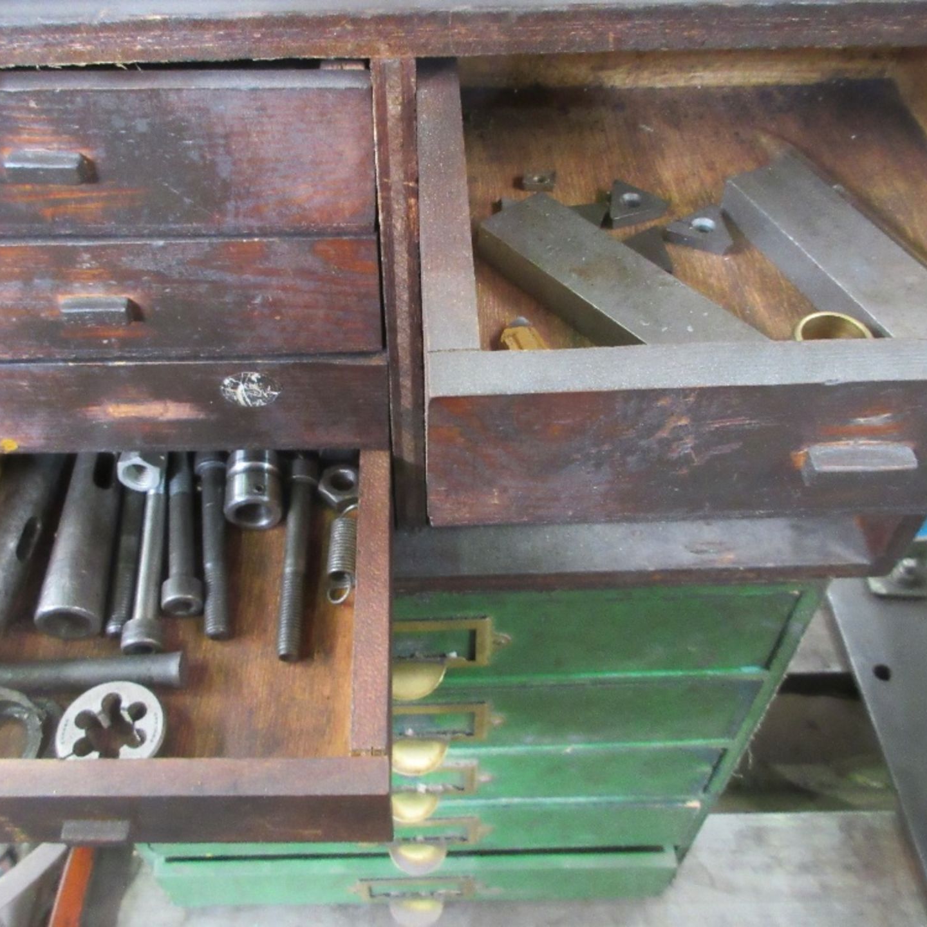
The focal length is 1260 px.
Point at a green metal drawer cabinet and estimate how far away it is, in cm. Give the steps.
Location: (537, 745)
Opposite edges: (187, 904), (819, 592)
Size in pixels = √((819 − 187)² + (904 − 592)²) = 705 px
Physical size ≈ 39.4 cm
Depth = focal length × physical size ÷ size in pixels = 1260 × 39.4 ÷ 705 = 70.4 cm
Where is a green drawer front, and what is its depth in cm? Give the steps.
Location: (488, 828)
Opposite edges: (147, 853), (696, 819)
Size in pixels = √((696 − 147)² + (853 − 819)²) = 550 px
Physical size ≈ 34.3 cm
Depth = focal length × physical size ÷ size in pixels = 1260 × 34.3 ÷ 550 = 78.6 cm
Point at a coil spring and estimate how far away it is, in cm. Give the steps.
Location: (342, 556)
Opposite edges: (336, 604), (348, 508)
Size in pixels = √((348 − 336)² + (604 − 508)²) = 97 px
Physical size ≈ 4.1 cm
Depth = focal length × physical size ÷ size in pixels = 1260 × 4.1 ÷ 97 = 53.3 cm
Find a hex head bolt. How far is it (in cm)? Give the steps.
Location: (295, 560)
Opposite edges: (288, 662), (302, 454)
Size in pixels = √((302 − 288)² + (662 − 454)²) = 208 px
Physical size ≈ 8.7 cm
Depth = focal length × physical size ÷ size in pixels = 1260 × 8.7 ÷ 208 = 52.7 cm
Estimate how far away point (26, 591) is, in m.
0.547
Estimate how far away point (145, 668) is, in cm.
50.8
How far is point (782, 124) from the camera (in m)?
0.562
